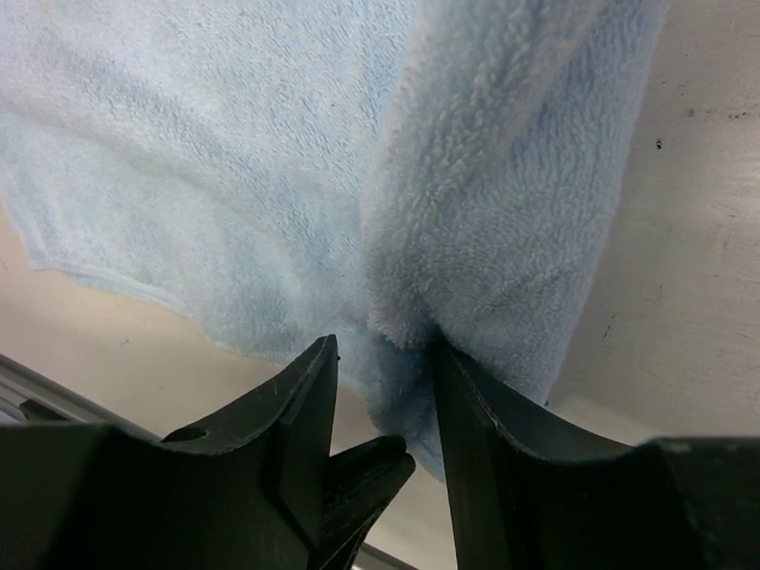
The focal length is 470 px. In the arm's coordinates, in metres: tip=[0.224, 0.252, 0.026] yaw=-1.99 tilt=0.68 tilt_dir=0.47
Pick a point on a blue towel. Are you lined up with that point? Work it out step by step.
Blue towel: pixel (388, 175)
Where the gripper would land if it went straight down: (385, 348)
Gap right in the picture ≈ 0.015 m
Gap up in the picture ≈ 0.060 m
Picture right, in the arm's axes = (cos(yaw), sin(yaw)) = (cos(-1.99), sin(-1.99)) = (-0.407, -0.913)
Picture up, in the arm's axes = (-sin(yaw), cos(yaw)) = (0.913, -0.407)
Move = gap right × picture right + gap up × picture up = 0.015 × (-0.407, -0.913) + 0.060 × (0.913, -0.407) = (0.049, -0.038) m
Target = tip + move = (0.224, 0.252) + (0.049, -0.038) = (0.273, 0.214) m
Distance to move = √(0.049² + (-0.038)²) = 0.062 m
Lined up (within 0.02 m)? 0.062 ≥ 0.02, so no
